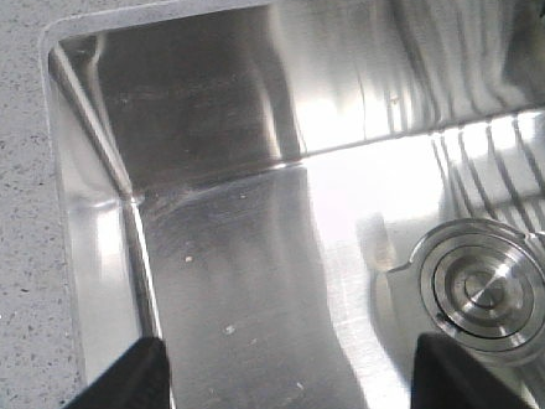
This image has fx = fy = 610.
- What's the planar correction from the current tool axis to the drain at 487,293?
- Move the gripper 0.173 meters right and 0.175 meters down.
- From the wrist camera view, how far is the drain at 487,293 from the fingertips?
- It measures 0.438 meters.
